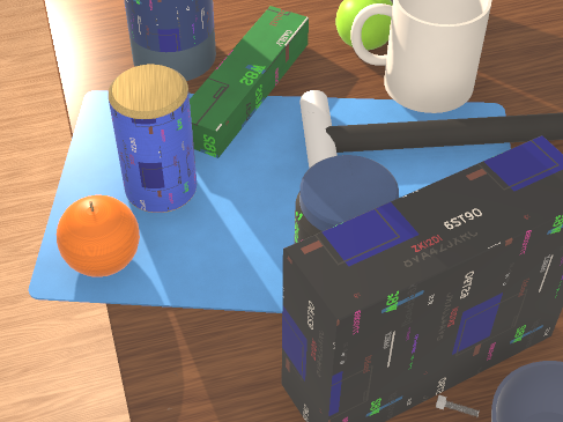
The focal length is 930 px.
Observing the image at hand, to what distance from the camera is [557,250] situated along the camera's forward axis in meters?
0.635

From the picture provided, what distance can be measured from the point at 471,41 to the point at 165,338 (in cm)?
38.5

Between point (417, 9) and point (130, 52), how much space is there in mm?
300

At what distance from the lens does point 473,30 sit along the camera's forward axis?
0.843 metres

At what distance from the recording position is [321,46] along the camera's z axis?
979mm

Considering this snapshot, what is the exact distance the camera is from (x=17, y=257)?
1.601m

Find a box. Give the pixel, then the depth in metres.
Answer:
(431,288), 0.579 metres

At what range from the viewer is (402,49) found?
870 mm

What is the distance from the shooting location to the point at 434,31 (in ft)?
2.743

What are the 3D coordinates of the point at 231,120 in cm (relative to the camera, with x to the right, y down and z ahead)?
(-4.6, -8.4, 86.2)

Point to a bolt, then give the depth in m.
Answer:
[454, 406], 0.691 m

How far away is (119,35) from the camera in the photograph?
993 mm

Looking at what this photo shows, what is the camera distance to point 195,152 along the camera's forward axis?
0.872 m

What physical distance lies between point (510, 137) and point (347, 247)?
0.340 metres

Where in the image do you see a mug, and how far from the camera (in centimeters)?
(428, 50), 85.3 centimeters

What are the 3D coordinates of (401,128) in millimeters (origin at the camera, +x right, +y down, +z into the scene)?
(110, -75, 857)
